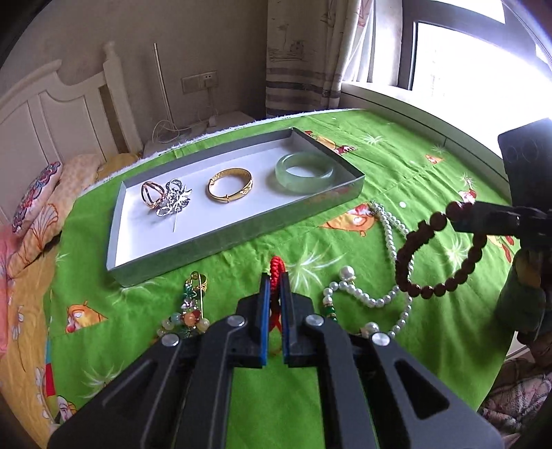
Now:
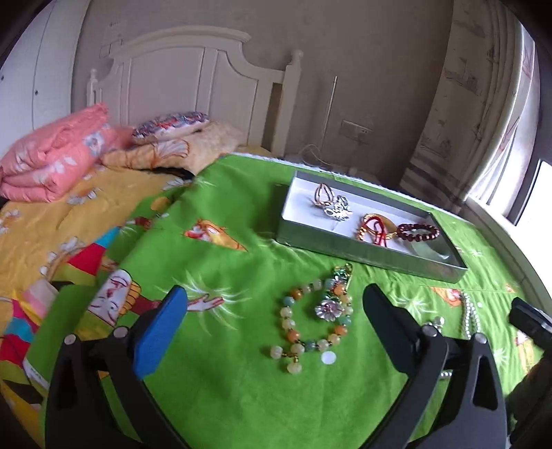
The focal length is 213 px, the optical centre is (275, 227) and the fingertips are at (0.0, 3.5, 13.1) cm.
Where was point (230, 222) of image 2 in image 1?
[89, 291]
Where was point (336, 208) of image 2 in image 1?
[170, 200]
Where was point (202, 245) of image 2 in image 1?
[79, 335]
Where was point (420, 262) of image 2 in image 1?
[295, 205]
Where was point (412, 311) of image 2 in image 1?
[303, 278]
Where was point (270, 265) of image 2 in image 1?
[127, 320]
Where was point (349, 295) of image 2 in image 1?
[204, 318]
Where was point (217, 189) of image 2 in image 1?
[71, 257]
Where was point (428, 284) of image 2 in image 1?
[317, 223]
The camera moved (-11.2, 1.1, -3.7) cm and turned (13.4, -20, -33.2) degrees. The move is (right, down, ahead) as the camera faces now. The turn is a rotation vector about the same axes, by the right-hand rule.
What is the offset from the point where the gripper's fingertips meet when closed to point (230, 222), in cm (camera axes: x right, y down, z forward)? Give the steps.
Match in image 1: (89, 291)
Lens distortion: too large to triangulate
Estimated depth: about 26.0 cm
Right of the camera = (x - centre x) * depth / focal length = (230 - 275) * 26.0 / 213 = -5.5 cm
Down from the camera = (y - centre y) * depth / focal length = (222 - 227) * 26.0 / 213 = -0.6 cm
Offset = (right, down, depth) - fingertips = (-5.5, -0.6, 26.0) - (0.0, 3.5, 13.1) = (-5.5, -4.1, 12.9) cm
Between the fingers? no
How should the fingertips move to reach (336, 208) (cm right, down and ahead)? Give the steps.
Match in image 1: (170, 200)
Lens distortion: too large to triangulate
Estimated depth: about 31.1 cm
Right of the camera: about 9.2 cm
Down from the camera: about -2.8 cm
Offset = (right, down, depth) - fingertips = (9.2, -2.8, 31.1) - (0.0, 3.5, 13.1) = (9.2, -6.3, 18.0) cm
Between the fingers? no
